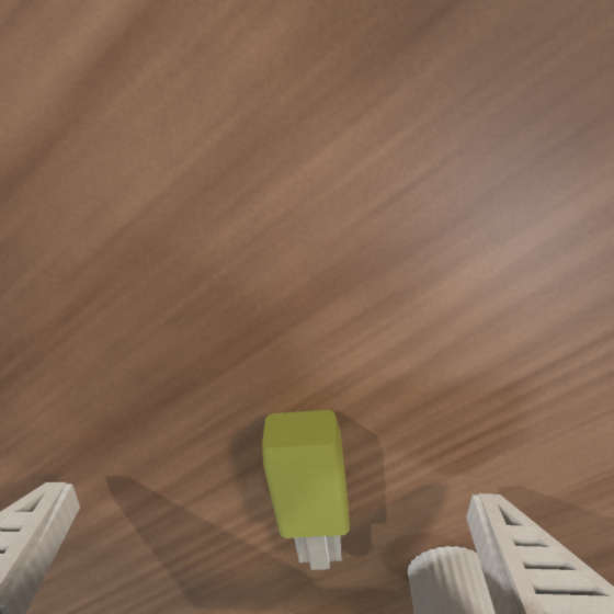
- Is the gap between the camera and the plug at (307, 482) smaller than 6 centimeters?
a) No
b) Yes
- a
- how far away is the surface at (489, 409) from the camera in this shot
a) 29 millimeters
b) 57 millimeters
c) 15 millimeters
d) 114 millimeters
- d
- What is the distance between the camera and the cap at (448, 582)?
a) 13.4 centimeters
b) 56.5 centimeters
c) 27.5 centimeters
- a
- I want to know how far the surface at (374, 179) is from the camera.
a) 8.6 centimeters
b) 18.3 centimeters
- a
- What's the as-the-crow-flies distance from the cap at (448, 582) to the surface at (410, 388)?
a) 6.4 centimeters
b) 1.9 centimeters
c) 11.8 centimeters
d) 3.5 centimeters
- a
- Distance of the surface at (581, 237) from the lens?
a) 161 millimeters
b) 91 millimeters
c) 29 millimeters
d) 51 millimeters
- b
